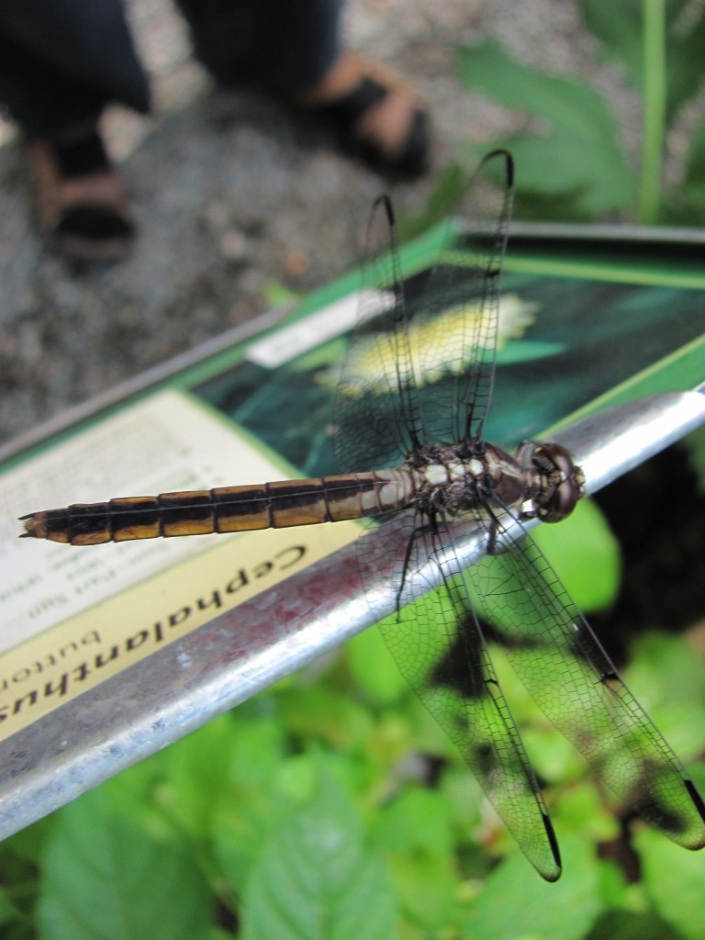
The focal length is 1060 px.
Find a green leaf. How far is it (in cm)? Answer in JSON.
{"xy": [563, 133], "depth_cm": 38.8}
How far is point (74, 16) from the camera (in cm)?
36.6
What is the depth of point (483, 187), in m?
0.286
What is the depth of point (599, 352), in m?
0.253
